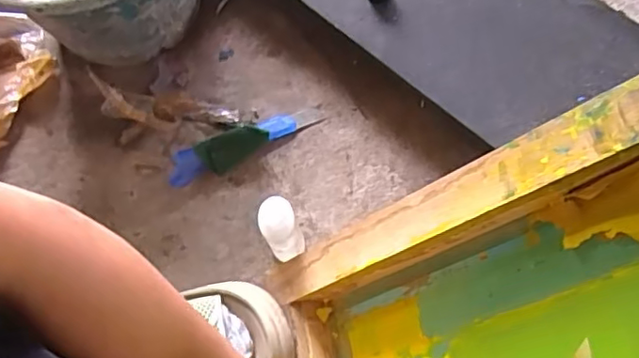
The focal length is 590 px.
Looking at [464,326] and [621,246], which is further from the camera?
[464,326]

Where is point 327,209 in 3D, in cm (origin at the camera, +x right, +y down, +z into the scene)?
(0.8, 2.9, 57.5)

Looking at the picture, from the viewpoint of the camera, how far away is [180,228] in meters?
0.580

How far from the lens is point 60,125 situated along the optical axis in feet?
2.080

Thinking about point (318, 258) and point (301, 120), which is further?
point (301, 120)

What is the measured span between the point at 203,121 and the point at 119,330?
368 millimetres

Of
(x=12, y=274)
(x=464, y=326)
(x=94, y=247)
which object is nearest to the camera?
(x=12, y=274)

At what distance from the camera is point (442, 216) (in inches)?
15.74

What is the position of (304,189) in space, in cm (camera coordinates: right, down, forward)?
(-1.5, 1.0, 58.6)

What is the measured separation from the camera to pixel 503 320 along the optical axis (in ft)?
1.287

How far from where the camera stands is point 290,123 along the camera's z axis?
606 mm

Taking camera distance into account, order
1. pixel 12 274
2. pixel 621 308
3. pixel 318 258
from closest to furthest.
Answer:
pixel 12 274
pixel 621 308
pixel 318 258

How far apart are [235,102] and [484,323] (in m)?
0.353

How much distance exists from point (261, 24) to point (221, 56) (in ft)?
0.221

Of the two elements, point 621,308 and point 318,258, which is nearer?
point 621,308

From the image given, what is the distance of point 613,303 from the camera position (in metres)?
0.343

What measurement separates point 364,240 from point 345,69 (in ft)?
0.873

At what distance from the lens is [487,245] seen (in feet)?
1.352

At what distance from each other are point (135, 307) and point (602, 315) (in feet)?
0.869

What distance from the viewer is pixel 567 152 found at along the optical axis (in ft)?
1.128

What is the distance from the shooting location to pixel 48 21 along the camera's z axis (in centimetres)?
55.4

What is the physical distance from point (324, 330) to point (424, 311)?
0.098 metres

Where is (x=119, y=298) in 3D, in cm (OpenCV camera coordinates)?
(-9.2, 5.5, 27.9)
